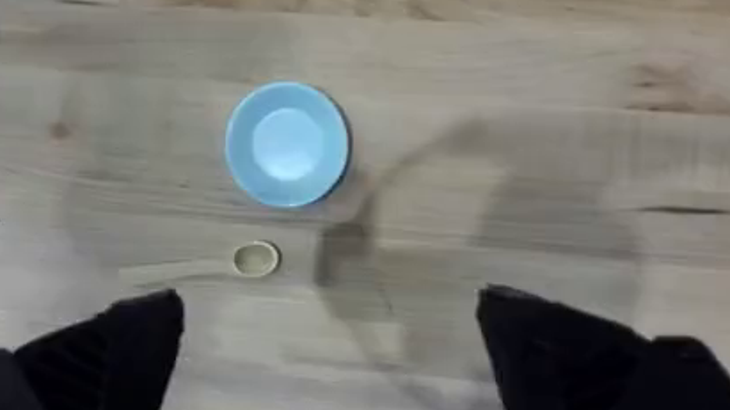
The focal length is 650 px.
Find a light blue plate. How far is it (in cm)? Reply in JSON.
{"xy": [288, 134], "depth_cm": 41.5}
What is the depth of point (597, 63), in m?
0.391
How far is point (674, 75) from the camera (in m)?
0.387
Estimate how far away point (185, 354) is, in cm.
44.7
